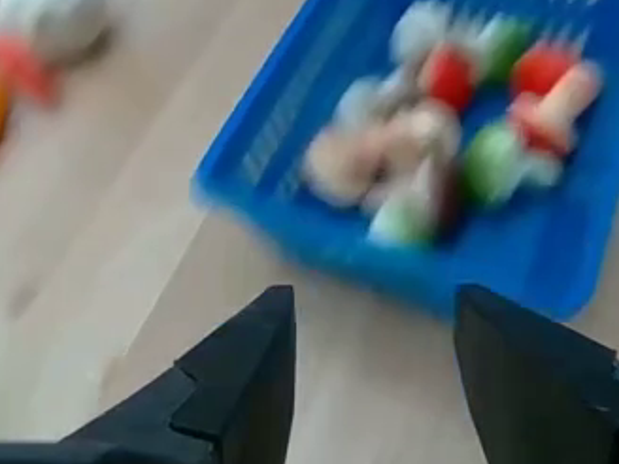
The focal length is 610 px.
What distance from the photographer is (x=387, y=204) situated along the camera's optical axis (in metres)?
0.207

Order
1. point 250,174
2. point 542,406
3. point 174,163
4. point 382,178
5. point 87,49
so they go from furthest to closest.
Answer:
point 87,49, point 174,163, point 382,178, point 250,174, point 542,406

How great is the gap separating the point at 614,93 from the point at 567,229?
48 millimetres

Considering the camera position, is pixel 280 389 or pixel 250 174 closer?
pixel 280 389

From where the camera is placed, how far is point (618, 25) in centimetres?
22.5

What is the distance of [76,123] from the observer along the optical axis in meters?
0.279

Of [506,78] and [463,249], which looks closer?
[463,249]

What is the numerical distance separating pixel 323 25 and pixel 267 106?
0.045 meters

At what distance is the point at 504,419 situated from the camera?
8.3cm

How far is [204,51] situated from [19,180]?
0.337ft

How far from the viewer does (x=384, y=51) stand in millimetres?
262

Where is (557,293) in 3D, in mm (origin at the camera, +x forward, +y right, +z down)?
(155, 63, 16)

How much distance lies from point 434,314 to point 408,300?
0.010 meters

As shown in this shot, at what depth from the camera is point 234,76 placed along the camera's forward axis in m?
0.281

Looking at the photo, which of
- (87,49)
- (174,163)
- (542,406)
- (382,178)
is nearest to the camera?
(542,406)

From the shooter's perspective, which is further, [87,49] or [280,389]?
[87,49]

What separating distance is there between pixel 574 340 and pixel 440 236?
0.134 metres

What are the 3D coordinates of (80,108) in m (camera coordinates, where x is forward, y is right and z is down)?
(0.283, -0.106, -0.057)

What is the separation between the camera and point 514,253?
21.4 cm

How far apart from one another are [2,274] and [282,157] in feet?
0.401

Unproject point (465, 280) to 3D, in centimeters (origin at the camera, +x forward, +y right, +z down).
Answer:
(15.5, 3.9, 1.2)

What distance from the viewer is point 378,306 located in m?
0.214

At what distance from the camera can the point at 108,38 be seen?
306mm
